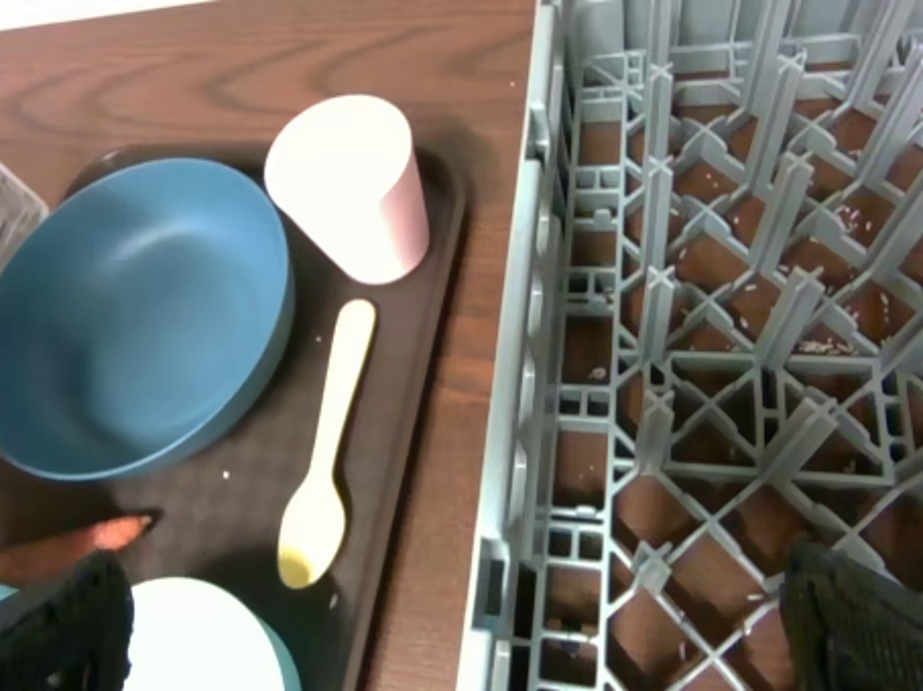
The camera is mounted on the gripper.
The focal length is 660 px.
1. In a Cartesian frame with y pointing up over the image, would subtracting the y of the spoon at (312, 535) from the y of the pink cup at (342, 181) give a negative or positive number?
Positive.
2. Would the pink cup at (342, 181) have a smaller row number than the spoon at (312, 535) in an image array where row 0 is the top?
Yes.
